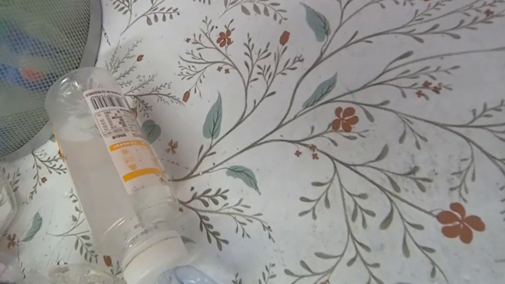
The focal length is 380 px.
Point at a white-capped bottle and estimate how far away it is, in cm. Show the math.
Position in the image: (114, 168)
Edge pixels: (75, 71), (158, 276)
Apparent size = sqrt((158 - 75)**2 + (276 - 71)**2) = 221 px
Physical size ~ 14.6 cm
Depth = focal length * physical size / apparent size = 380 * 14.6 / 221 = 25.1 cm
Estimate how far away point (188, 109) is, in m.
0.291
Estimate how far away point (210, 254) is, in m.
0.252
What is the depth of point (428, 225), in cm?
20.1
